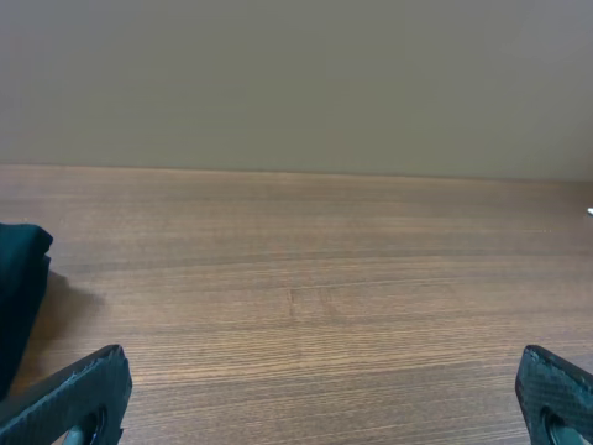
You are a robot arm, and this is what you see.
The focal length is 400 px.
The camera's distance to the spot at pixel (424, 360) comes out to 32 cm.
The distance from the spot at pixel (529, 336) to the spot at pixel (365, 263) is 17 cm.
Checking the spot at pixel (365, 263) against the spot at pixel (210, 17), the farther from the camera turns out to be the spot at pixel (210, 17).
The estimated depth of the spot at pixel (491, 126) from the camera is 63 cm.
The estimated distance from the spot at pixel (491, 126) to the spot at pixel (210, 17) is 45 cm.
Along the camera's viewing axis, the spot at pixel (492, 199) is 61 cm out.
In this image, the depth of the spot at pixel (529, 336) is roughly 35 cm.
